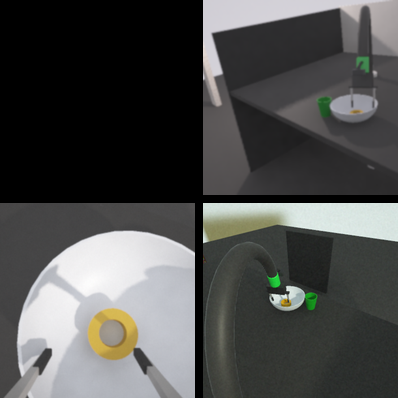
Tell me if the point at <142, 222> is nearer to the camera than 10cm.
No.
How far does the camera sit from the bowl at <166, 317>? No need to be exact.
Roughly 18cm.
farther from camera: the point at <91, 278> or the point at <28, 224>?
The point at <28, 224>.
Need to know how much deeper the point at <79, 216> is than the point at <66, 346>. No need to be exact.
Roughly 5cm.
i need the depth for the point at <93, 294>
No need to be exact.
Roughly 19cm.
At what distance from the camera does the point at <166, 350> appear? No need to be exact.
Roughly 18cm.
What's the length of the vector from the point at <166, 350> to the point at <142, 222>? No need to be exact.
Roughly 19cm.
